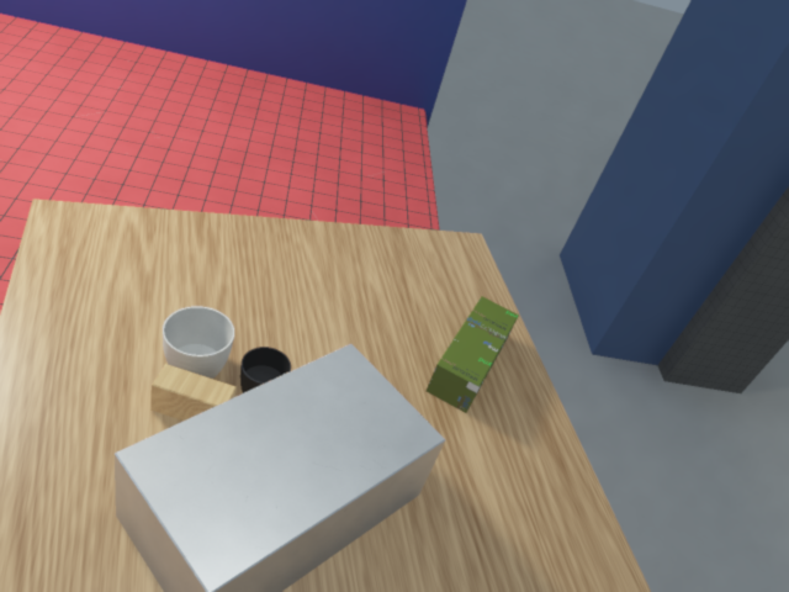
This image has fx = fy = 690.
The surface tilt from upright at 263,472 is 90 deg.
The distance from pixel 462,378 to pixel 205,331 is 20 centimeters.
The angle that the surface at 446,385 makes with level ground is 90 deg.
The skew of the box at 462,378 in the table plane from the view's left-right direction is 64 deg.
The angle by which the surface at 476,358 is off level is 0 deg.
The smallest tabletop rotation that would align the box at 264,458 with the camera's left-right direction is 42 deg.
